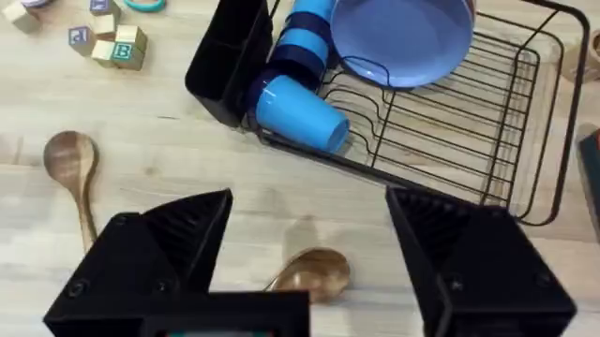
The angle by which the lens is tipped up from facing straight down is 13°.
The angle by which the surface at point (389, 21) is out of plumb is 18°.
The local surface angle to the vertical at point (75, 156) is 76°.
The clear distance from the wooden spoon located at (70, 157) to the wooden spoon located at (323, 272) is 25 cm.
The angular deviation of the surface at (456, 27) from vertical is 6°.
